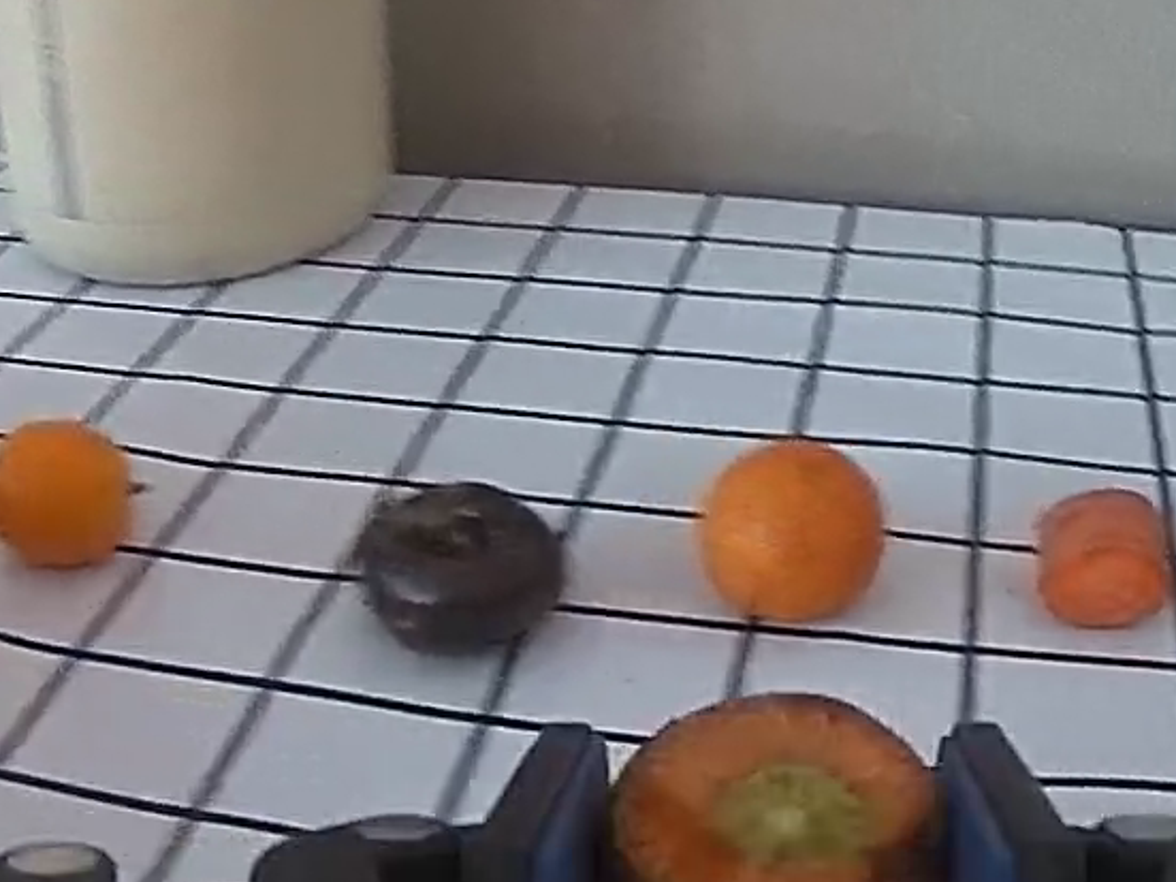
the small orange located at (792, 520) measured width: 39 millimetres.
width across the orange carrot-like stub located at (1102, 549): 29 millimetres.
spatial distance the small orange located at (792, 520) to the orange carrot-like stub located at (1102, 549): 66 millimetres.
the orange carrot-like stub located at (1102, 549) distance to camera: 333 millimetres.
